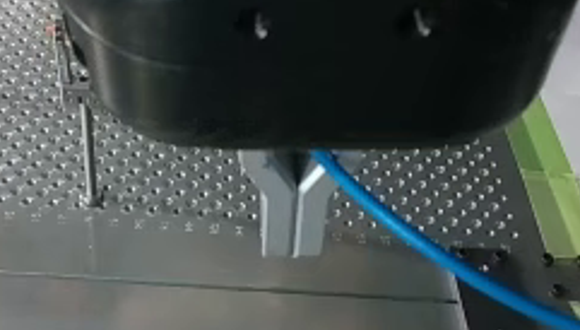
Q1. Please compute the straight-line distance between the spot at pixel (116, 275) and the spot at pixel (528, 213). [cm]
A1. 36.2 cm

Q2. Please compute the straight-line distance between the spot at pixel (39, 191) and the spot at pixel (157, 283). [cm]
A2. 12.9 cm

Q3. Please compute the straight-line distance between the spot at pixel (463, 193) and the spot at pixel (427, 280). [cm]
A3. 10.8 cm

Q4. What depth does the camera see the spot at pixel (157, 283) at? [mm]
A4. 536 mm

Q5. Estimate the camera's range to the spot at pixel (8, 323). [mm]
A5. 492 mm

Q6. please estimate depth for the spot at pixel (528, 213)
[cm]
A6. 66.0 cm

